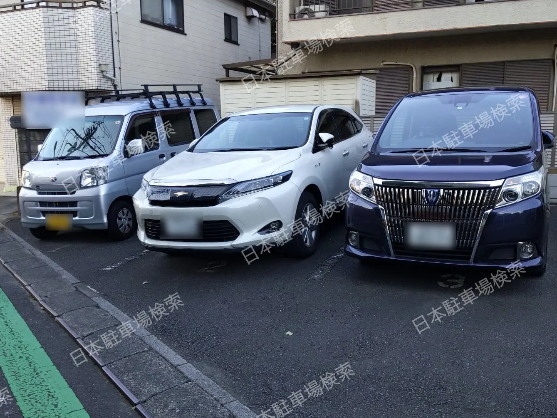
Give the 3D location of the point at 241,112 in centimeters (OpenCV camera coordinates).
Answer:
(-49, -128, 736)

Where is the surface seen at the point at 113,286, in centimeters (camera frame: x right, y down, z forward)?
(-174, 81, 581)

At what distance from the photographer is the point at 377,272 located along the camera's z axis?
18.2 feet

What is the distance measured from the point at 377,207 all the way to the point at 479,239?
2.93 feet

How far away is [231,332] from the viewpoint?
4.43 metres

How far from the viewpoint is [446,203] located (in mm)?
4531

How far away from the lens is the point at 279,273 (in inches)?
227

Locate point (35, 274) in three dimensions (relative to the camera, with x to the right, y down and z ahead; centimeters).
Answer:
(-278, 75, 635)

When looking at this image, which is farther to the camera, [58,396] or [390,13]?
[390,13]

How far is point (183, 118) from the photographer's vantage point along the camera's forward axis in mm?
9141

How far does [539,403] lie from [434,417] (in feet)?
2.12

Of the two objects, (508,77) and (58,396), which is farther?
(508,77)

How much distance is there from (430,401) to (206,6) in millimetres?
15062

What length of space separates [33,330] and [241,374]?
213cm

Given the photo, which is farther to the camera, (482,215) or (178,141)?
(178,141)

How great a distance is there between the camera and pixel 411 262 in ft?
15.6

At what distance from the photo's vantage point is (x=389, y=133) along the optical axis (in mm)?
5814

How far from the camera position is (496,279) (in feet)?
16.8

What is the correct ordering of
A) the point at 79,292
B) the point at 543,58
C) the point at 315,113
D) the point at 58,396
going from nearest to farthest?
the point at 58,396, the point at 79,292, the point at 315,113, the point at 543,58

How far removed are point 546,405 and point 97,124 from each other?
22.6ft

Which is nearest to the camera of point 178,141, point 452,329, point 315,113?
point 452,329

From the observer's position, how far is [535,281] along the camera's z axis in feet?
17.0

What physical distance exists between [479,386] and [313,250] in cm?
301
